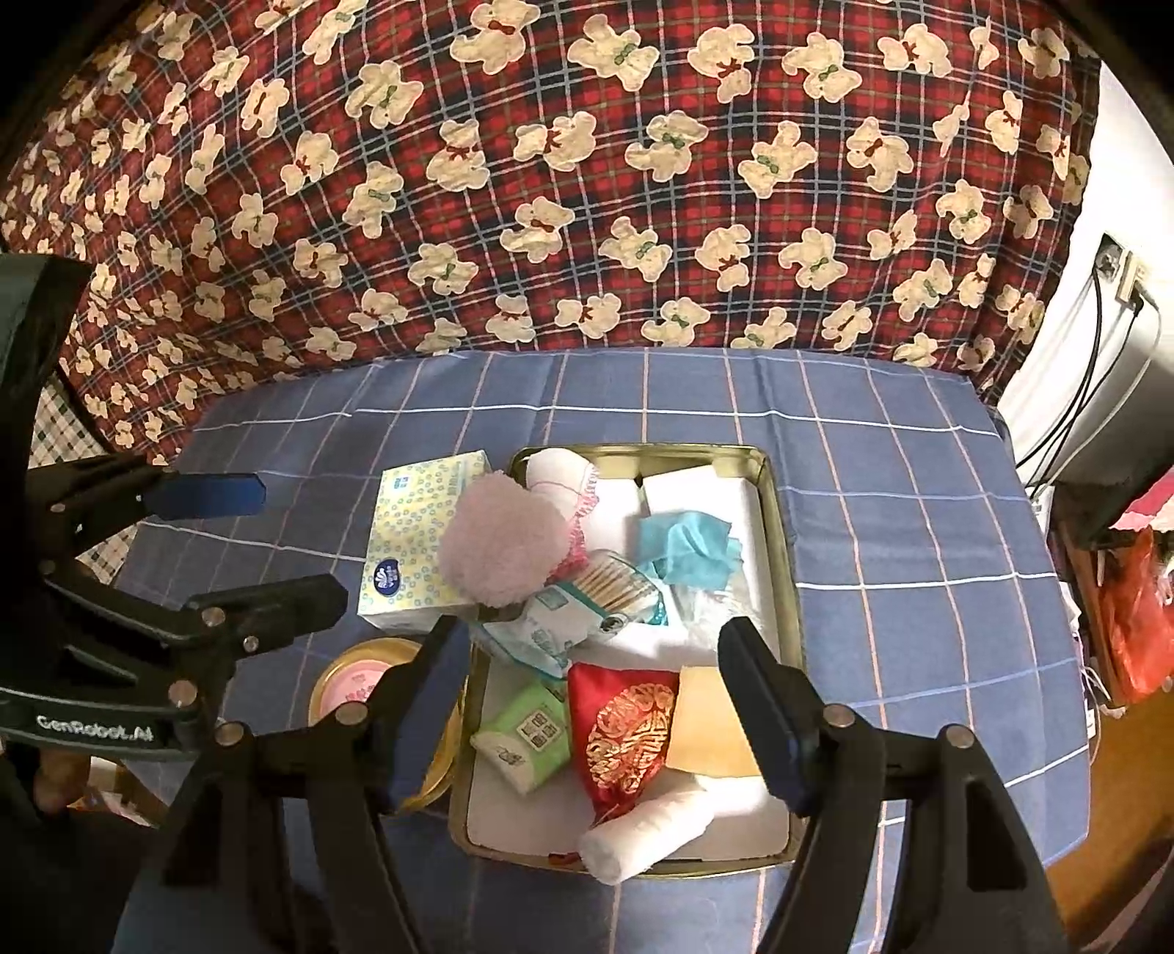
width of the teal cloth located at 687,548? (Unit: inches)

The teal cloth located at 687,548 measures 1.9 inches across.

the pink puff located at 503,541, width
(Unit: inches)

Edge to edge, the pink puff located at 503,541 spans 2.7 inches.

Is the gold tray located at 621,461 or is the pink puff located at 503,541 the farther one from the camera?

Of the gold tray located at 621,461 and the pink puff located at 503,541, the more distant from the viewpoint is the gold tray.

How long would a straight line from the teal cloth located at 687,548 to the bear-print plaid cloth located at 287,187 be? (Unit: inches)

The vector from the teal cloth located at 687,548 to the bear-print plaid cloth located at 287,187 has a length of 19.8 inches.

